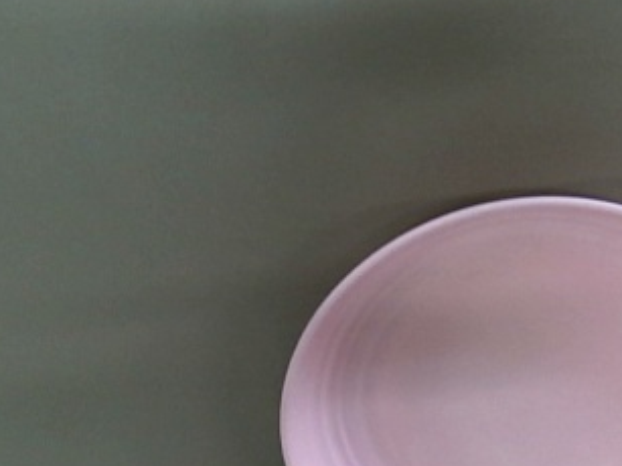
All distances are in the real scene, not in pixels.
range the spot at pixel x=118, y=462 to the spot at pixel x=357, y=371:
0.115 m
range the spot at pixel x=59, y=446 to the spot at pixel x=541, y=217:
0.225 m
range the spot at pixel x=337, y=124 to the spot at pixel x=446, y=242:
0.056 m
